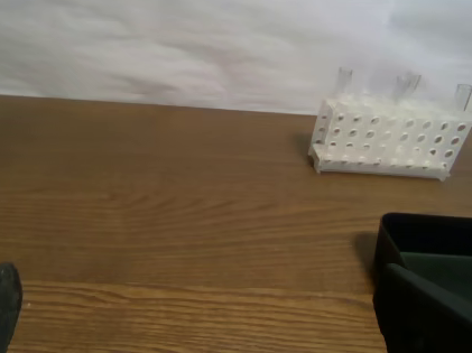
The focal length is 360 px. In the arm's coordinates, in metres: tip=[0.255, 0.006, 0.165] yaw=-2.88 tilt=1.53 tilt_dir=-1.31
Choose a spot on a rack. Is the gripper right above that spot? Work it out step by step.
Rack: at (389, 142)
Where the gripper would land: below the image
Gap right in the image ≈ 0.244 m
Gap up in the image ≈ 0.348 m
Image right, in the arm's axes = (cos(yaw), sin(yaw)) = (cos(-2.88), sin(-2.88)) = (-0.966, -0.259)
Image up, in the arm's axes = (-sin(yaw), cos(yaw)) = (0.259, -0.966)
Move = gap right × image right + gap up × image up = 0.244 × (-0.966, -0.259) + 0.348 × (0.259, -0.966) = (-0.146, -0.399) m
Goal = tip + move = (0.255, 0.006) + (-0.146, -0.399) = (0.109, -0.393) m
Length of the move = √((-0.146)² + (-0.399)²) = 0.425 m
Lined up (within 0.02 m)? 0.425 ≥ 0.02, so no
